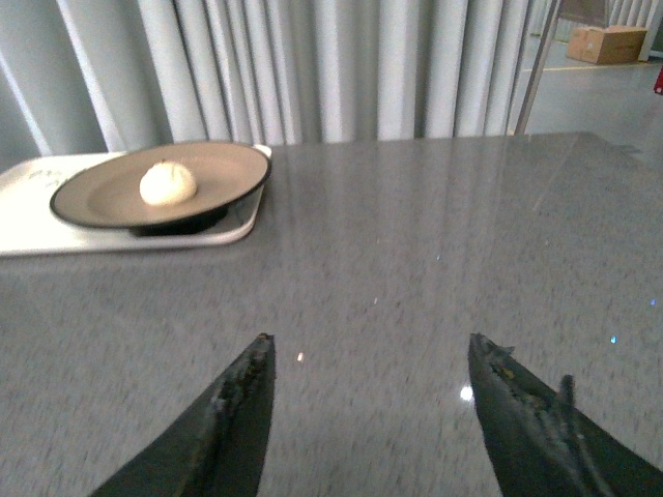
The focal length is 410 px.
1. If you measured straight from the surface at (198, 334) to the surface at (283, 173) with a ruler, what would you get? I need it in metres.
Roughly 0.316 metres.
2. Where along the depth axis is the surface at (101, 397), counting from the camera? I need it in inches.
The depth is 10.6 inches.
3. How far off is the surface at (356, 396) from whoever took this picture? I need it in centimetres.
I'd say 26.2 centimetres.
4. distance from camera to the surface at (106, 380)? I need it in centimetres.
Estimated at 28.2 centimetres.
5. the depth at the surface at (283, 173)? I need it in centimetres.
I'd estimate 57.7 centimetres.
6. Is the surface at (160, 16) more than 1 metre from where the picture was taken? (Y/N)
N
